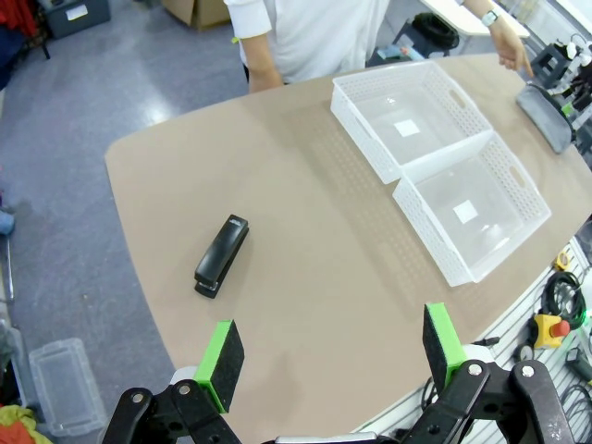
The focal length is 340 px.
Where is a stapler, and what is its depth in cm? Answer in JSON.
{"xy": [222, 255], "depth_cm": 43.5}
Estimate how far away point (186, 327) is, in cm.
43.8
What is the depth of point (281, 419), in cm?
40.7
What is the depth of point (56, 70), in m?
1.750
